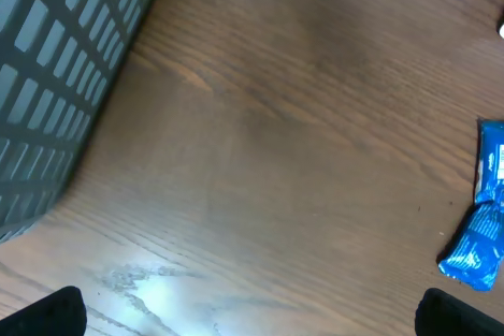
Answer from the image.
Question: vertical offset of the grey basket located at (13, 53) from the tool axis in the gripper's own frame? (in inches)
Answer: Up: 2.2 inches

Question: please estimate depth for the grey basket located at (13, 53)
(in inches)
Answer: 6.9 inches

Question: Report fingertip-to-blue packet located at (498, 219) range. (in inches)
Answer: 15.2 inches

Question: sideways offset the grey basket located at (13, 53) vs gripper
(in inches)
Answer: Left: 4.7 inches

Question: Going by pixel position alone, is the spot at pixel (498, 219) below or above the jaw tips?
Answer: Above

